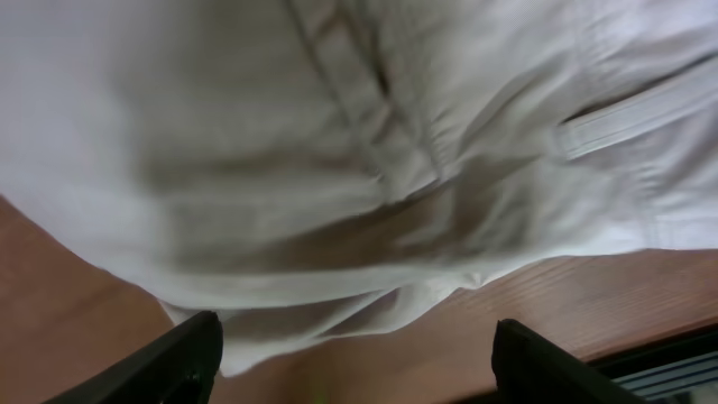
Question: If the hand keeps moving straight where it points, how far until the fingertips are level with the cloth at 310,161? Use m. Roughly is fine. Answer in JSON.
Answer: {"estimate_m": 0.10}

Question: In which lateral direction, left or right, does the cloth sit relative to the gripper? Answer in JSON.
Answer: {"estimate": "left"}

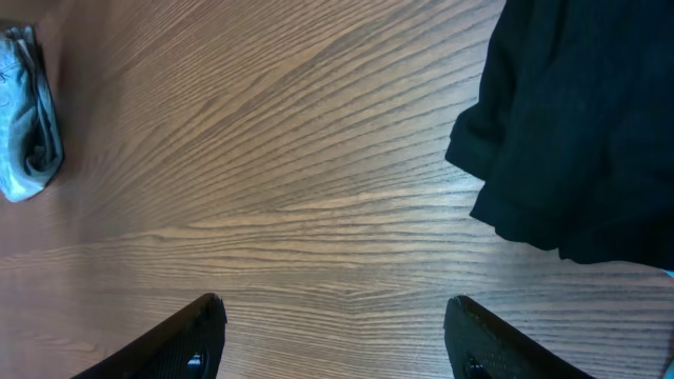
Question: If the hand keeps moving straight where it points, how far until the fingertips are level with the black garment at 562,137? Use m. Roughly is fine. Answer in JSON.
Answer: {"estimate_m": 0.09}

Question: In which lateral direction, left or right, does the black garment at 562,137 sit relative to the gripper? Answer in JSON.
Answer: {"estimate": "right"}

